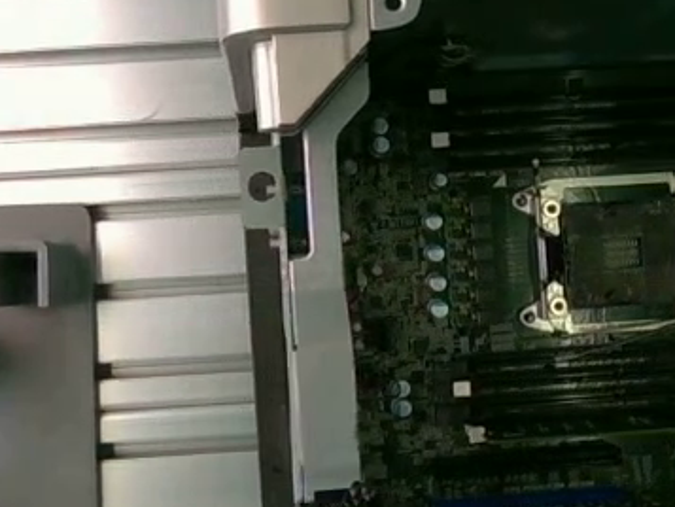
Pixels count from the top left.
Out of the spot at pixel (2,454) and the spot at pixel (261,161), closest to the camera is the spot at pixel (261,161).
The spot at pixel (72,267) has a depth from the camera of 14 inches.
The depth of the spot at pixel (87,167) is 14 inches.
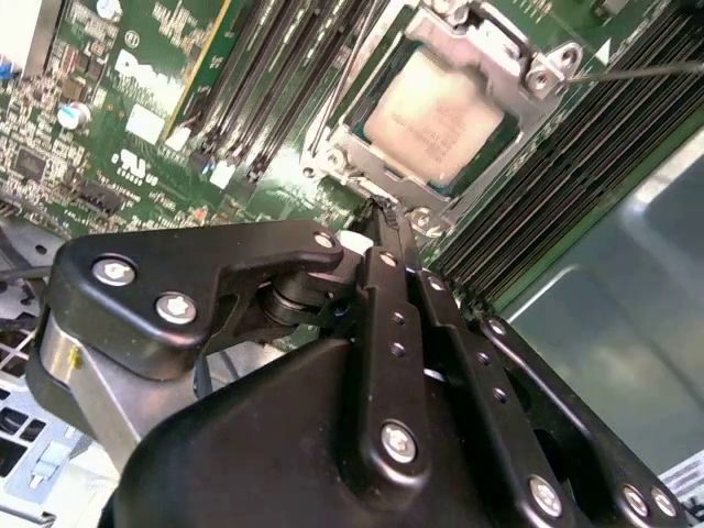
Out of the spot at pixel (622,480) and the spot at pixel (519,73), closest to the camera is the spot at pixel (622,480).
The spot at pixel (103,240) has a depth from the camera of 3 inches.
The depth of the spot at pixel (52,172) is 8 inches.
